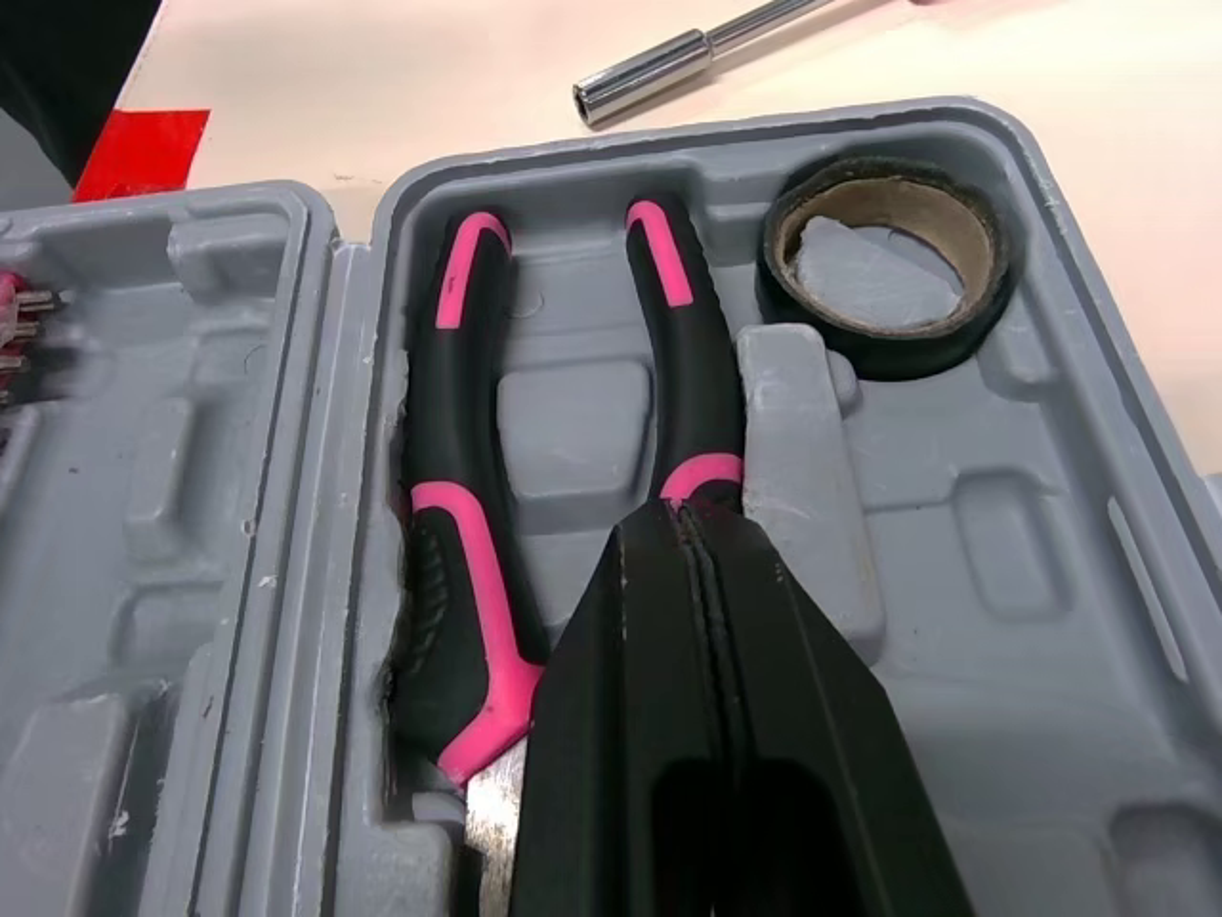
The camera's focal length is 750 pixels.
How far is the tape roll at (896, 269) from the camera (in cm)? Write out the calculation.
Physical size ≈ 4.1 cm
Edge pixels: (780, 197), (989, 326)
Size in pixels = √((989 − 780)² + (326 − 197)²) = 246 px
Distance = focal length × physical size ÷ size in pixels = 750 × 4.1 ÷ 246 = 12.5 cm
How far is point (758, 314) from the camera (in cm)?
13.3
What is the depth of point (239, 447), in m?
0.13
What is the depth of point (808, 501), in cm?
10.4
